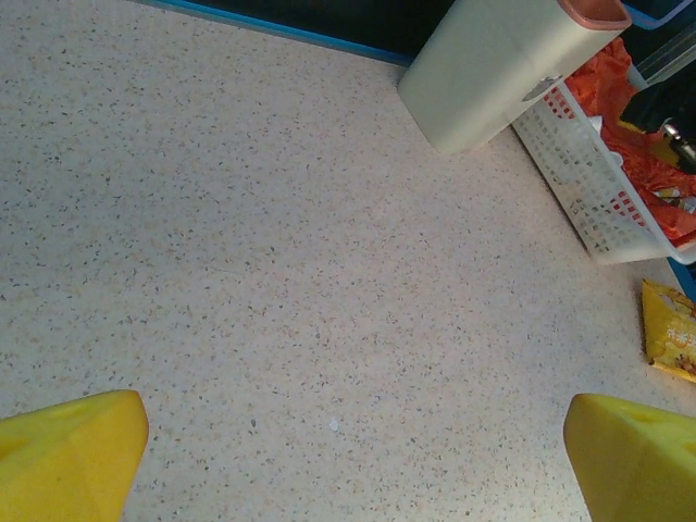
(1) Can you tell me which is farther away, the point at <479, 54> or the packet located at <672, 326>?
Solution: Looks like the packet located at <672, 326>.
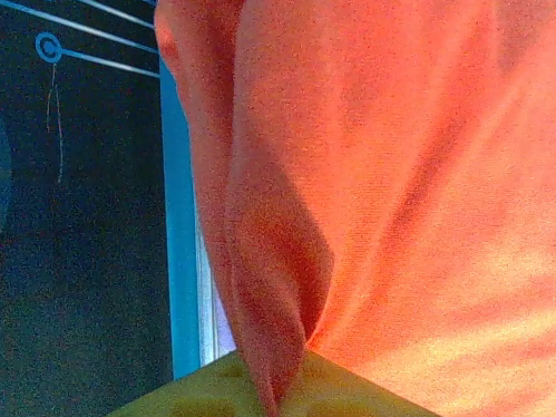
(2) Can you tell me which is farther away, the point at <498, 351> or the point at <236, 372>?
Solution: Looks like the point at <498, 351>.
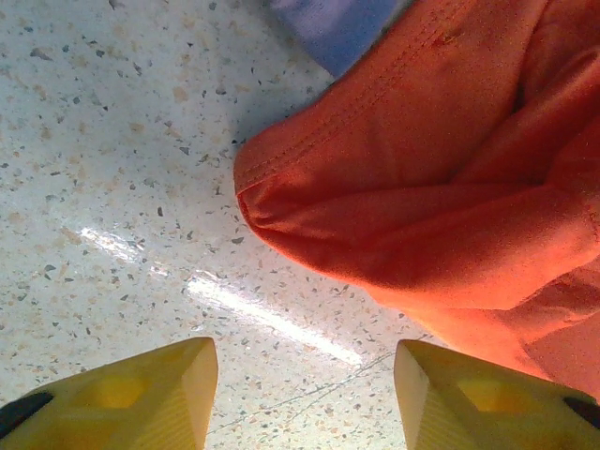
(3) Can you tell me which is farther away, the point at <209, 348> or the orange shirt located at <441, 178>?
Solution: Looks like the orange shirt located at <441, 178>.
